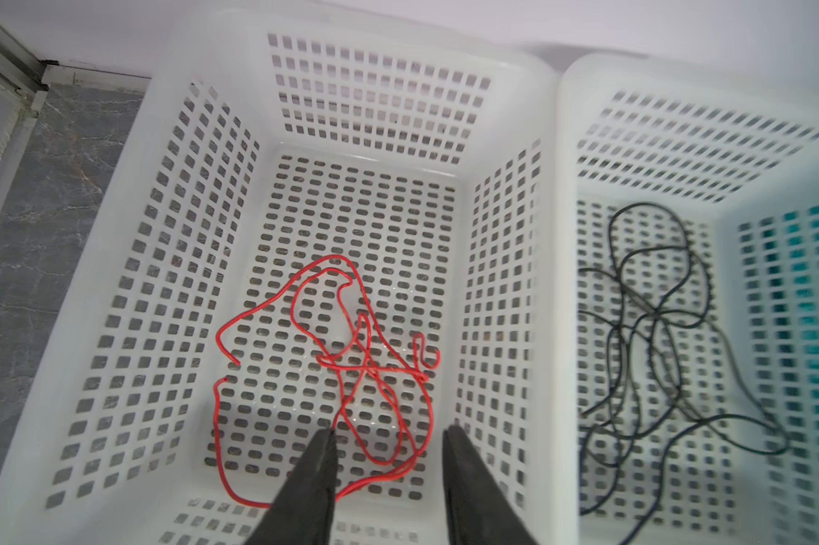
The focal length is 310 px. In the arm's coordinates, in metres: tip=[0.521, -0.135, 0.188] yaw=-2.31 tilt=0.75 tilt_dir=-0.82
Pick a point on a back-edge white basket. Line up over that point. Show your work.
Back-edge white basket: pixel (379, 140)
Going straight down, the gripper lands at: (364, 397)
Gap right in the image ≈ 0.010 m
Gap up in the image ≈ 0.204 m
Image right, in the arm's axes = (cos(yaw), sin(yaw)) = (cos(-2.31), sin(-2.31)) = (-0.674, -0.739)
Image up, in the arm's axes = (-sin(yaw), cos(yaw)) = (0.739, -0.674)
Move = gap right * image right + gap up * image up = 0.010 * (-0.674, -0.739) + 0.204 * (0.739, -0.674) = (0.144, -0.145) m
Target = tip + move = (0.521, -0.135) + (0.144, -0.145) = (0.665, -0.280) m
Distance to move = sqrt(0.144^2 + (-0.145)^2) = 0.204 m
Lined up before the move (within 0.02 m)? 0.204 >= 0.02, so no
